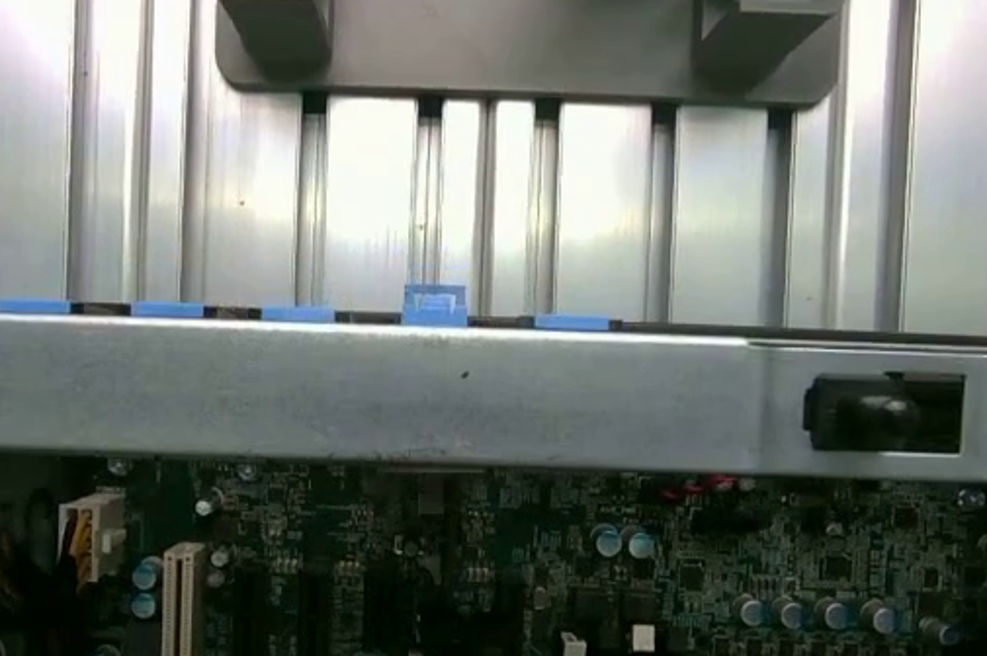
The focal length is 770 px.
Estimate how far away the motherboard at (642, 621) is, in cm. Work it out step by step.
Actual span: about 28.0 cm
Opposite edges: (84, 616), (967, 624)
Span in pixels = sqrt((967 - 84)^2 + (624 - 616)^2) = 883 px
Depth = focal length * actual span / span in pixels = 770 * 28.0 / 883 = 24.4 cm
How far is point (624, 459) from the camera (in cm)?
9.3
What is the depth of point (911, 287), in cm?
25.8
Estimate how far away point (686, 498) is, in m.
0.24
